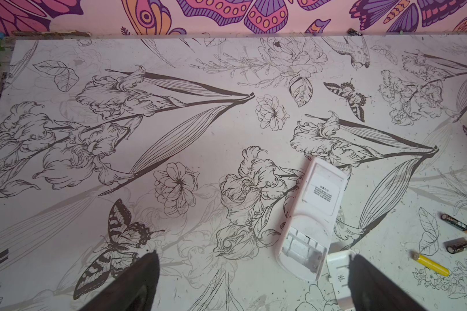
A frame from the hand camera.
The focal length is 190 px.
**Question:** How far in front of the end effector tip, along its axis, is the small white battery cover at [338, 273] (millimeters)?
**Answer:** 89 mm

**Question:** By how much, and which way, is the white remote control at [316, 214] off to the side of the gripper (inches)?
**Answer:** 3.3 in to the right

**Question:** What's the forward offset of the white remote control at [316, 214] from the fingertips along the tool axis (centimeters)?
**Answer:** 12.7 cm

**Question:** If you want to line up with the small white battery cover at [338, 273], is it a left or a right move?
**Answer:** Right

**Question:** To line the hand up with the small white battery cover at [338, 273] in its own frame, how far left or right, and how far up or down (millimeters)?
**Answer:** 108 mm to the right, 140 mm down

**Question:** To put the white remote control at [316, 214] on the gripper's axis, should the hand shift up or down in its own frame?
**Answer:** Down

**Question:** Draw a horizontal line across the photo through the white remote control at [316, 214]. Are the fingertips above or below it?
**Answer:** Below

